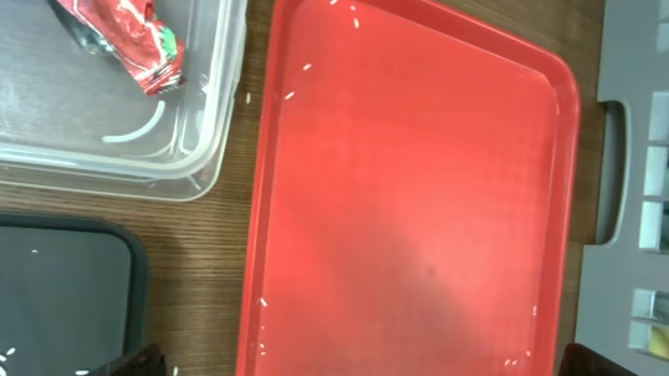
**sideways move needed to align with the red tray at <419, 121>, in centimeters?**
Probably 4.2 centimeters to the right.

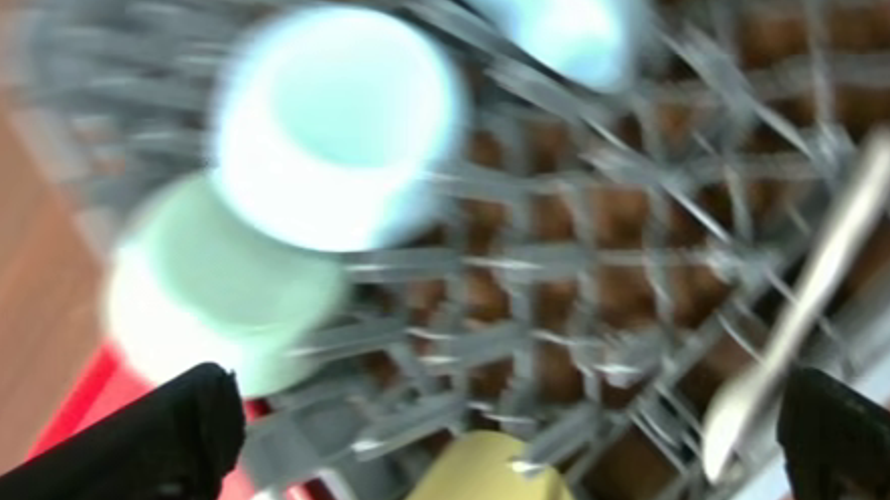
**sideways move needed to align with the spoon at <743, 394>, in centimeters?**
Probably 9.5 centimeters to the right.

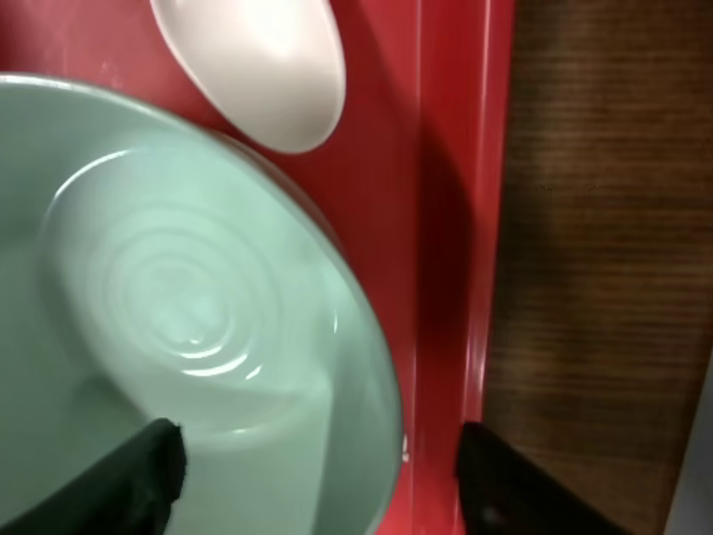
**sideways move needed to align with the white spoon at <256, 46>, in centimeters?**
Probably 1.3 centimeters to the left.

